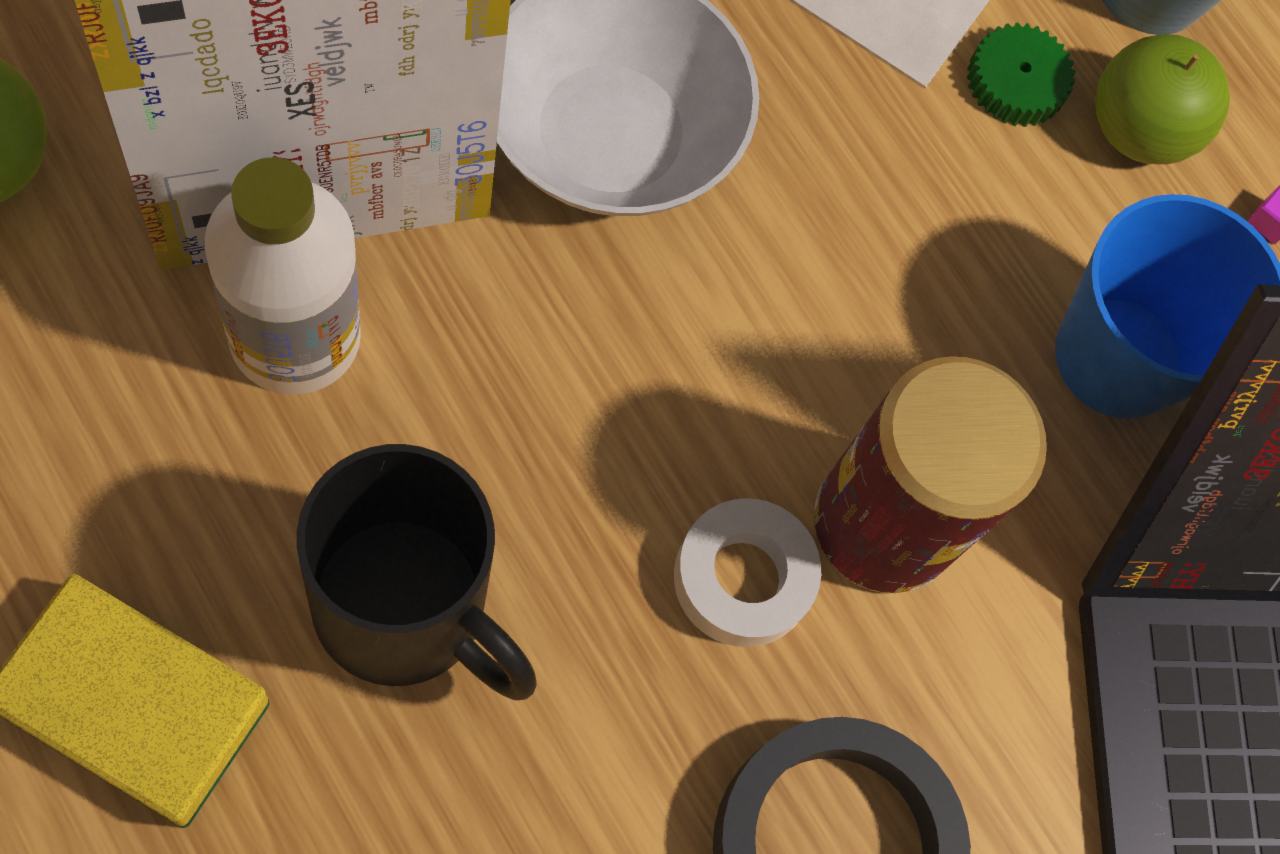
| the roll of tape at (763, 534) est. width (mm) | 61 |
| the bowl-the bottle closer to camera | bottle |
